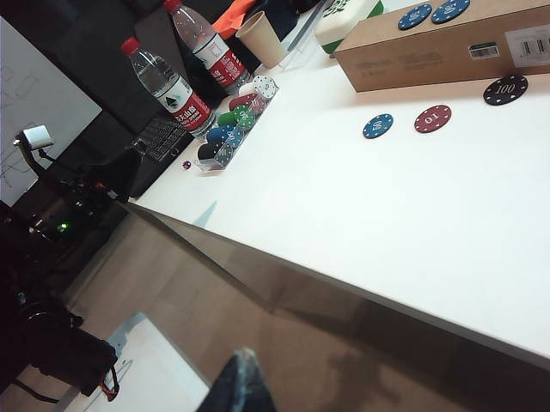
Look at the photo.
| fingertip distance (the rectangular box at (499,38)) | 39 centimeters. |
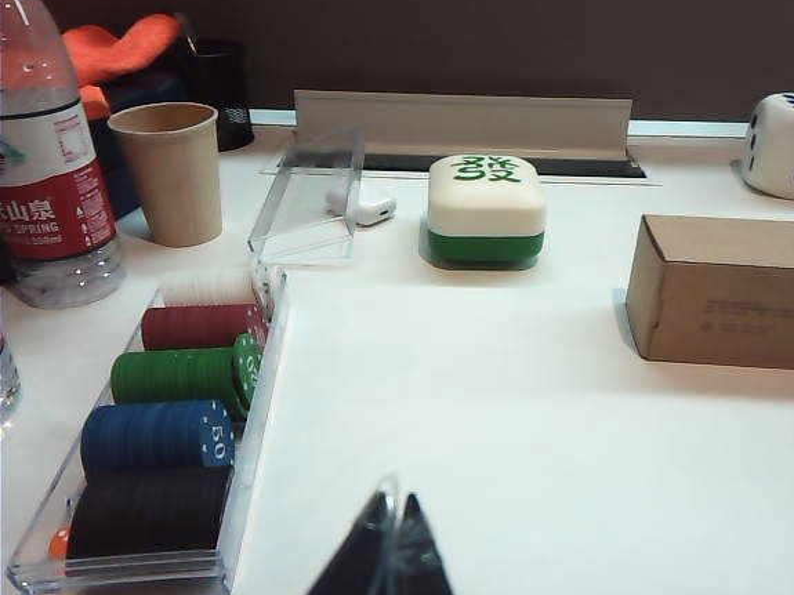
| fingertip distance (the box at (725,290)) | 30 centimeters. |
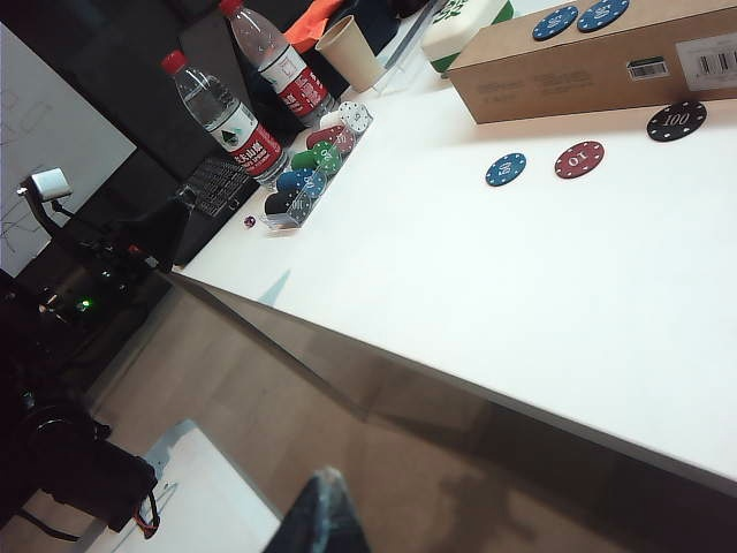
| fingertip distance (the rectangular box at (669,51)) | 39 centimeters. |
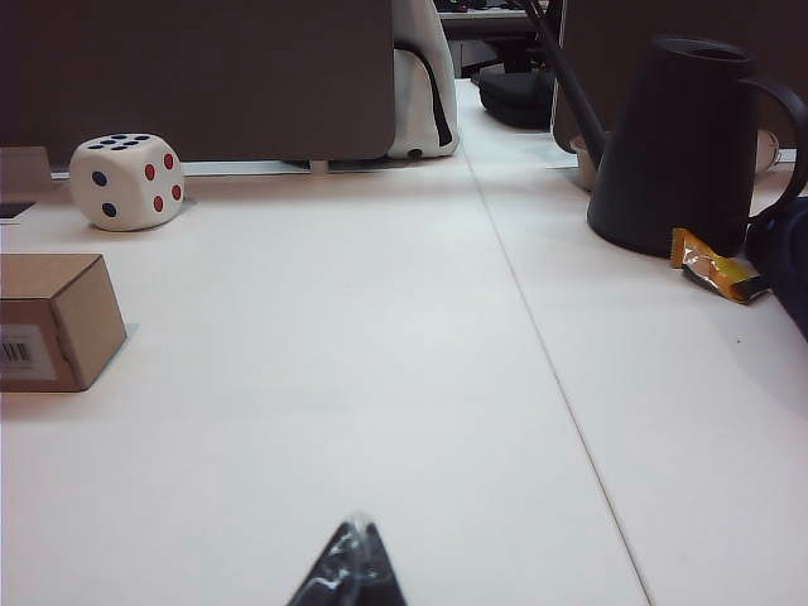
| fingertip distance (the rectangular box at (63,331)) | 32 centimeters. |
